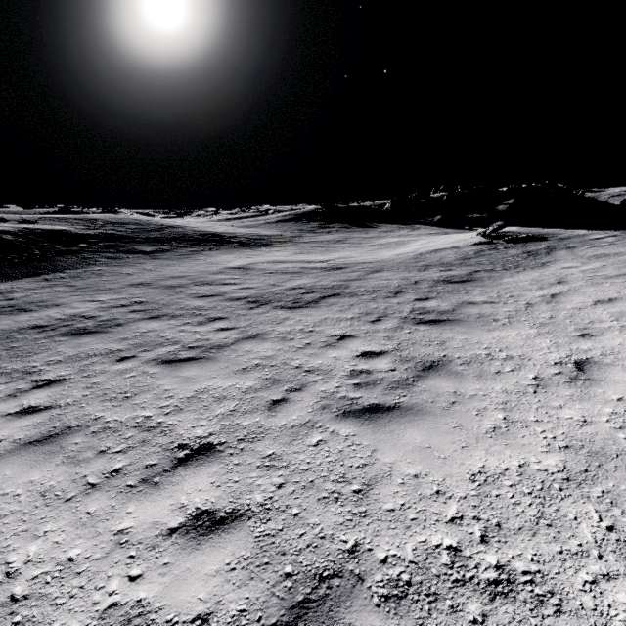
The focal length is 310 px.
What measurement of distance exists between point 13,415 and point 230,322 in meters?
4.80

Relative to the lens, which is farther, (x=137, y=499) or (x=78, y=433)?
(x=78, y=433)

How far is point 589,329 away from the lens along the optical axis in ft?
20.2

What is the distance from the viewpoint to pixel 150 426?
434cm

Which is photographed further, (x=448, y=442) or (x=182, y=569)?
(x=448, y=442)

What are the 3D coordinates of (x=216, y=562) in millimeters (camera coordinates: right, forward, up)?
(-763, 2479, -1979)

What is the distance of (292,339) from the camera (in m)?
7.19

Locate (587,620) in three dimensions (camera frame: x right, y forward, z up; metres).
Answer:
(1.68, 1.92, -1.89)

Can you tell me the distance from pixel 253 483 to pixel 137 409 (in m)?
2.61

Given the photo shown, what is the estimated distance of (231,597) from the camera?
223 centimetres

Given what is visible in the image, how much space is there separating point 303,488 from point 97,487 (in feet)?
7.30

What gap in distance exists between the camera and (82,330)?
29.0ft

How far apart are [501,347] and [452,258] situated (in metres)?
9.55

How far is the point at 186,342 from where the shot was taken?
295 inches

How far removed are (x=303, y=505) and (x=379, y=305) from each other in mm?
7036

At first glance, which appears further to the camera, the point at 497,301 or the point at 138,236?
the point at 138,236

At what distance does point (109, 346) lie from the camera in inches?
297

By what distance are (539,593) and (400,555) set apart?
90cm

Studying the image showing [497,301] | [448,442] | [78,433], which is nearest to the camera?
[448,442]

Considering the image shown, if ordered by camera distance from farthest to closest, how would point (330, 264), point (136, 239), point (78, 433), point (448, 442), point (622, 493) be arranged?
point (136, 239)
point (330, 264)
point (78, 433)
point (448, 442)
point (622, 493)

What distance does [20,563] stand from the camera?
2.59 meters

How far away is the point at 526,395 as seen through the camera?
4383mm

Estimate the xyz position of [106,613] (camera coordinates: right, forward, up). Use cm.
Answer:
(-145, 219, -210)
